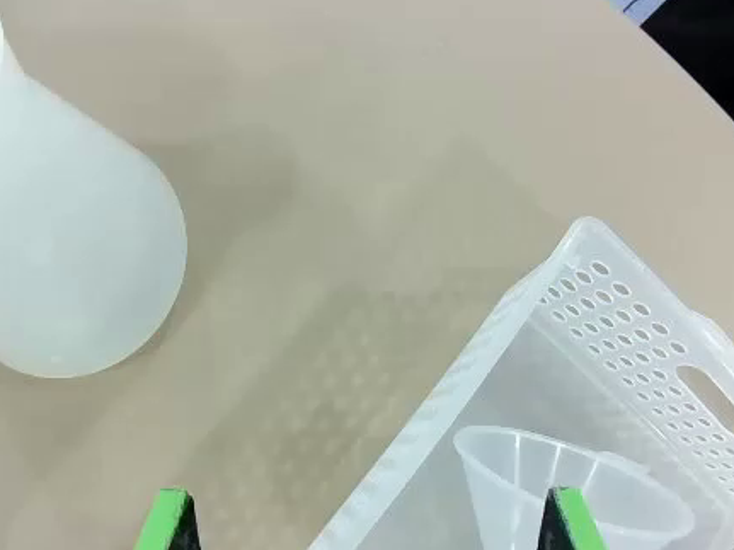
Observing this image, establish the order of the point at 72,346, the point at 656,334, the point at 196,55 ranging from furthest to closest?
the point at 196,55
the point at 656,334
the point at 72,346

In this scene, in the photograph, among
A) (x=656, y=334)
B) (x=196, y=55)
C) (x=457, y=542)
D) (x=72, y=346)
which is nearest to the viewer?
(x=72, y=346)

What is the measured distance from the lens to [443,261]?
282 mm

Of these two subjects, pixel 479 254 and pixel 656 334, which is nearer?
pixel 656 334

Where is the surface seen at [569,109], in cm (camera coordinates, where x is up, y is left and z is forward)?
(9.1, -10.9, 31.6)

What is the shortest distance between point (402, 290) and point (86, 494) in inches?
6.50

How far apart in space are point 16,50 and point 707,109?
1.304 feet

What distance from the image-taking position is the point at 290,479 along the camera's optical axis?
9.78 inches

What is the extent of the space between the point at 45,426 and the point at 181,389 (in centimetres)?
6.3

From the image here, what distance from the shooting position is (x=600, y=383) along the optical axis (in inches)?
11.21

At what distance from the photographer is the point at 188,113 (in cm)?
27.4

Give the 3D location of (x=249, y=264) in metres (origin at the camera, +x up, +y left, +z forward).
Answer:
(0.005, 0.051, 0.264)

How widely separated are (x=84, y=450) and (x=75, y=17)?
0.695ft

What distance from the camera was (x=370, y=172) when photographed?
0.934 feet

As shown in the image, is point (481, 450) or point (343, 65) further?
point (343, 65)

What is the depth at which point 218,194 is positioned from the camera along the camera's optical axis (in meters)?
0.27

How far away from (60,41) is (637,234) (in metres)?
0.31

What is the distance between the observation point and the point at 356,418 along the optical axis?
0.26m

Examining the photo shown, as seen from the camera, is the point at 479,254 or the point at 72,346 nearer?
the point at 72,346

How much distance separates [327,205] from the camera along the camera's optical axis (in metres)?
0.28

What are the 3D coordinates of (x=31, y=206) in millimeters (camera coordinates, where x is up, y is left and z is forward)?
(18, 82, 136)

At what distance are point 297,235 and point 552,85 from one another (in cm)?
16.4

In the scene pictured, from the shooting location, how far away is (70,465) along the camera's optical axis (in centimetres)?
23.1
